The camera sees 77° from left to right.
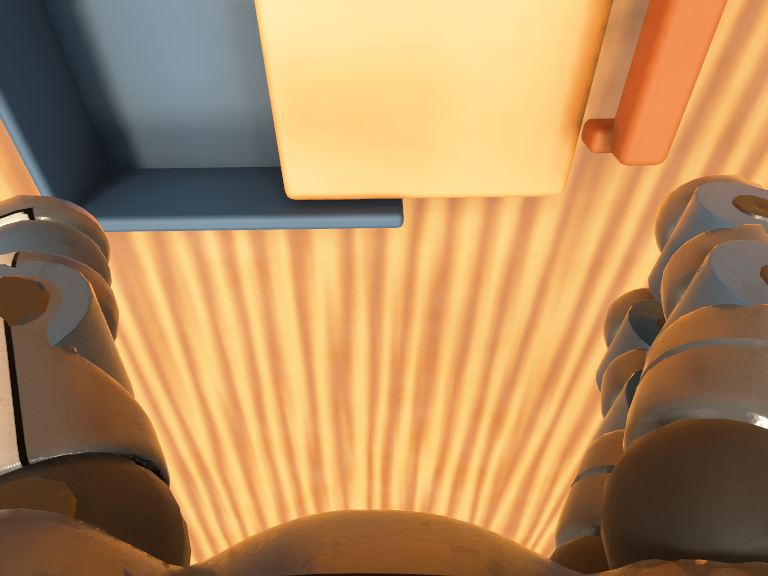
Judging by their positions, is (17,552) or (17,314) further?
(17,314)

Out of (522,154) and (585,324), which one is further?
(585,324)

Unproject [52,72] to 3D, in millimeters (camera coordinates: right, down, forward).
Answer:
(-146, -95, 213)

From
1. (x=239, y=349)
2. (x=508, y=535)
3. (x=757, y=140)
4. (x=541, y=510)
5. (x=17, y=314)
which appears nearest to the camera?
(x=17, y=314)

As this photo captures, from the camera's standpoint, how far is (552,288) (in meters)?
0.319

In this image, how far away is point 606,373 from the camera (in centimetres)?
10.8

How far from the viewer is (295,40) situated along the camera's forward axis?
0.589ft

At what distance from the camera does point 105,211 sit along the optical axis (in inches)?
8.84

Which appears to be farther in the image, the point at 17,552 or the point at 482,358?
the point at 482,358

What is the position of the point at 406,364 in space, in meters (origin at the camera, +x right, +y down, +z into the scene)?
(0.017, 0.058, 0.367)

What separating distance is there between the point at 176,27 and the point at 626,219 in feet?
0.842

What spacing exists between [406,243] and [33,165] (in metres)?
0.187

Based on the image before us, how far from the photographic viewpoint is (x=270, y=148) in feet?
0.825

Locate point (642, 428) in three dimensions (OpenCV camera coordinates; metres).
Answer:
(0.032, 0.017, 0.060)

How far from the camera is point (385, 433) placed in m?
0.425

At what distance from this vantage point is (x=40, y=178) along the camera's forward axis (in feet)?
0.677

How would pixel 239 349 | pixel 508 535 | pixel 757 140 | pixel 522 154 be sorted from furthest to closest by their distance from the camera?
pixel 508 535 > pixel 239 349 > pixel 757 140 > pixel 522 154

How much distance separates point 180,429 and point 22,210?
36.6 cm

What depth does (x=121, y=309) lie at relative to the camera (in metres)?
0.328

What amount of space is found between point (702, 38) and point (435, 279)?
0.189 meters

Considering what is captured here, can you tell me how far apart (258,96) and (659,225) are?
0.194 m

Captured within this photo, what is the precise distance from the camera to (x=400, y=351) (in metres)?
0.357

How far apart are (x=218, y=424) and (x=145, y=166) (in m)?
0.240
